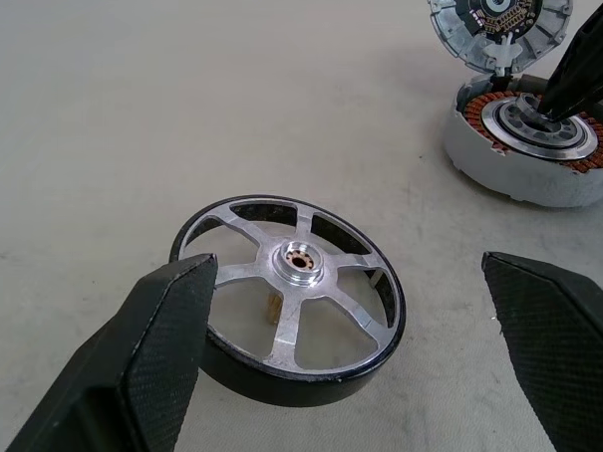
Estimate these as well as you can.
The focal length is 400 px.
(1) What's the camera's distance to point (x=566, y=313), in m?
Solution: about 0.07m
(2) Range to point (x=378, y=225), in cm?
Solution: about 15cm
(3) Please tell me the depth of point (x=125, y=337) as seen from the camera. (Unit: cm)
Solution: about 6cm
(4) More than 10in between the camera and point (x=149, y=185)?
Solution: no
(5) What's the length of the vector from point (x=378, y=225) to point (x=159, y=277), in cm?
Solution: about 9cm
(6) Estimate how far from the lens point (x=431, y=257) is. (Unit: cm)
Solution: about 14cm
